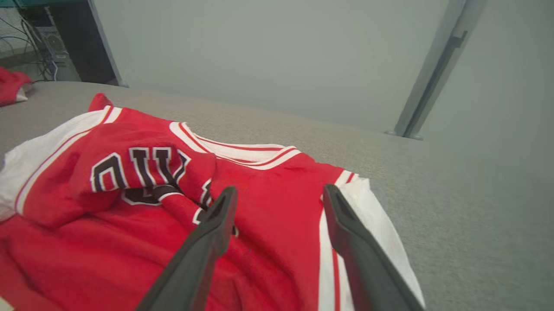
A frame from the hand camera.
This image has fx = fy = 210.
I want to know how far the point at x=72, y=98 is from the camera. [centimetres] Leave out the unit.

35.8

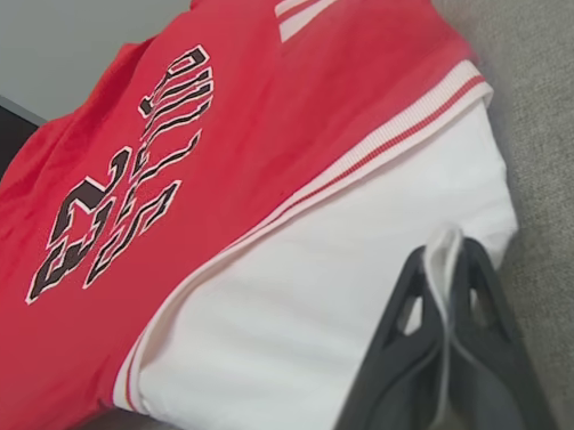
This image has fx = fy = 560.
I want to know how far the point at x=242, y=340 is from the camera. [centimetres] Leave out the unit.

17.7

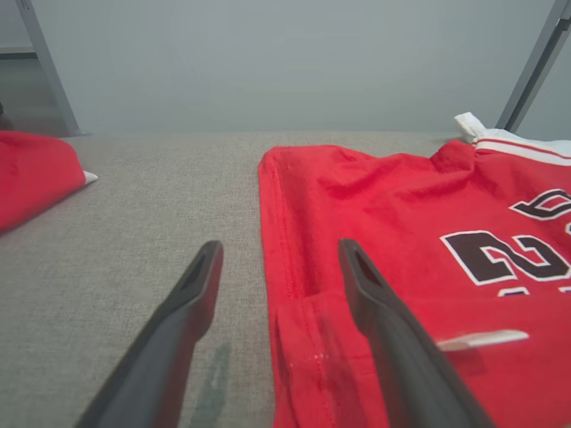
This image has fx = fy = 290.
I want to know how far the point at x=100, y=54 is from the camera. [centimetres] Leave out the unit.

52.2

